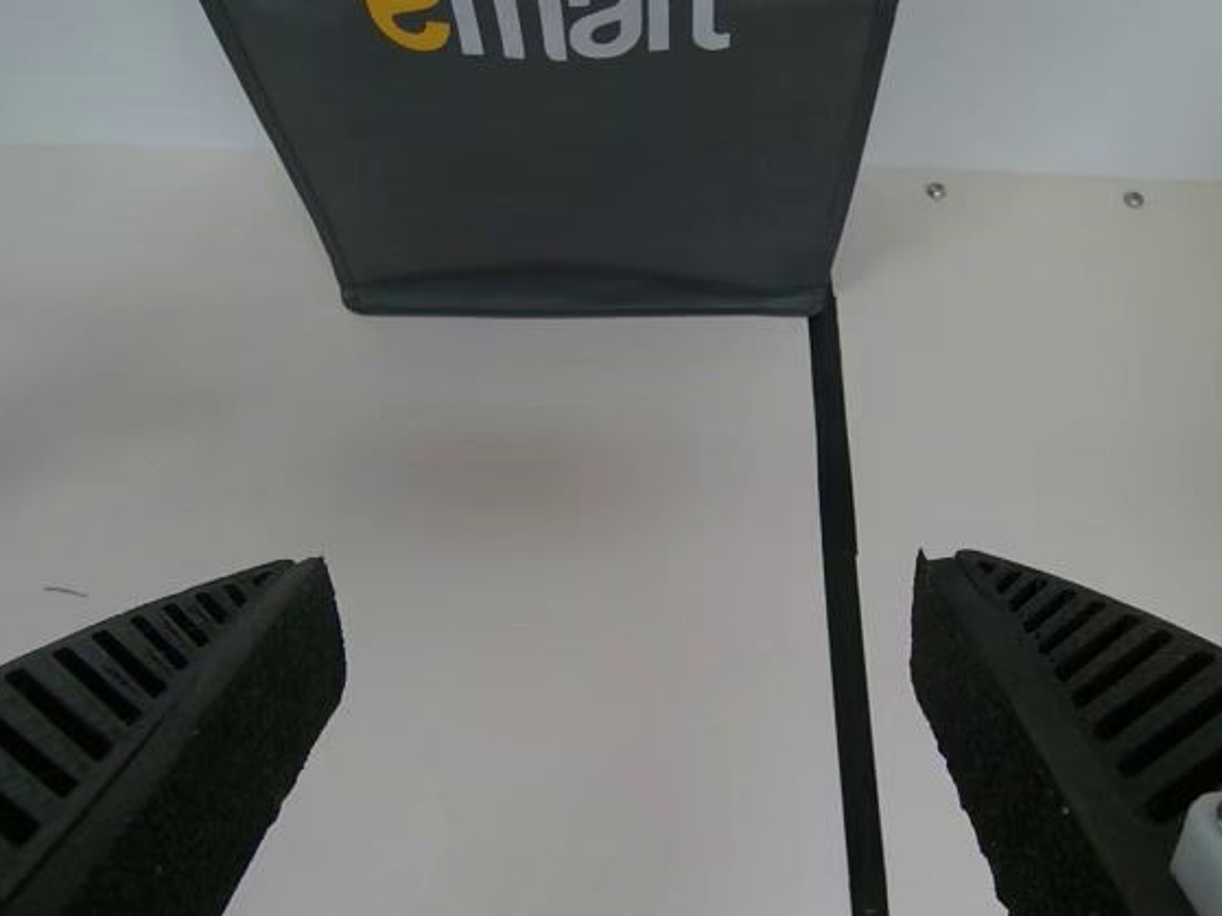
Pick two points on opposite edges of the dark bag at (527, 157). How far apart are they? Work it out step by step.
Physical size: about 28.8 cm
Edge pixels: (283, 157), (858, 157)
Size in pixels = 858 - 283 = 575 px
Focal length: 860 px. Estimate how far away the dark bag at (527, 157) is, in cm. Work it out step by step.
Depth = focal length * physical size / size in pixels = 860 * 28.8 / 575 = 43.1 cm
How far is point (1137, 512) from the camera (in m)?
0.49
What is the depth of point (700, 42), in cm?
36.1
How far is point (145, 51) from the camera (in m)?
0.52
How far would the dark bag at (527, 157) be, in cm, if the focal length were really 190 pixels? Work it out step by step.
Depth = focal length * physical size / size in pixels = 190 * 28.8 / 575 = 9.5 cm
